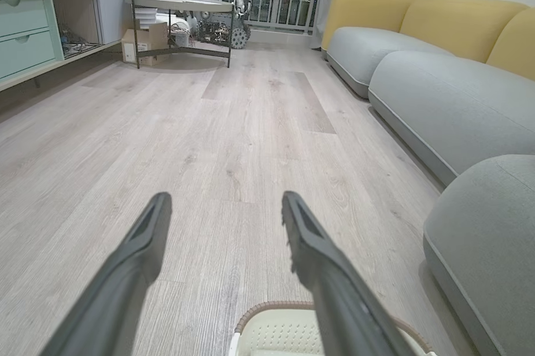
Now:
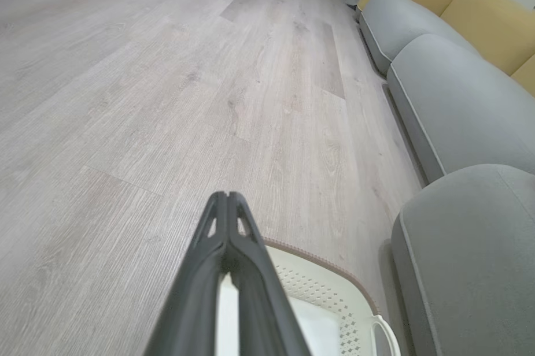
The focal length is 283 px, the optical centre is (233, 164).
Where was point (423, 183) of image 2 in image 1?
[441, 190]
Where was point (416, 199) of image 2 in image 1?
[433, 212]
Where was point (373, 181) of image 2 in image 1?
[390, 204]
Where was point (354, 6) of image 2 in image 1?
[319, 48]
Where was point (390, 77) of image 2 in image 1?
[373, 99]
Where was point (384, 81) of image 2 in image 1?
[368, 104]
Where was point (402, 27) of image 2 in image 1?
[367, 53]
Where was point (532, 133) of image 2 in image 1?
[523, 111]
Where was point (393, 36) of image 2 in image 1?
[362, 63]
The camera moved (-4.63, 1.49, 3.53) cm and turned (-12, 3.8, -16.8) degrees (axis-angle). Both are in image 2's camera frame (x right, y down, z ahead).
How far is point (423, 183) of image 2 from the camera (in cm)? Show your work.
Same point in image 1: (441, 190)
Lens distortion: too large to triangulate
Depth: about 106.4 cm
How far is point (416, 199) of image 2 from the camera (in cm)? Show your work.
Same point in image 1: (433, 212)
Lens distortion: small
With the camera's turn undone = (433, 212) rotated by (12, -3.8, 16.8) degrees = (388, 201)
Disparity in x = 388 - 416 = -28 px
Pixels from centre = 388 - 233 = 155 px
Depth = (focal length * move right - pixels from centre * move ahead) / disparity = (283 * (-4.63) - 155 * 3.53) / (-28) = (-1310.29 - 547.15) / (-28) = -1857.44 / (-28) = 66.3 cm
